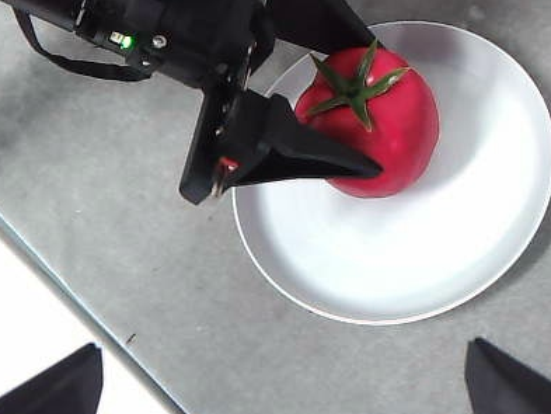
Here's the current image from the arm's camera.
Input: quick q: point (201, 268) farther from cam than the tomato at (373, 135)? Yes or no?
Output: Yes
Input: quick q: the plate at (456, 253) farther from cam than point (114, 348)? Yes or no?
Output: No
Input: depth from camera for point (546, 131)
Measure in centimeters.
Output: 33.3
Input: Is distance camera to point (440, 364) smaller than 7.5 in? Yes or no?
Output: No
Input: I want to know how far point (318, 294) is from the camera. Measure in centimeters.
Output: 36.1
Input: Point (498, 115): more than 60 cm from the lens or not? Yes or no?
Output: No
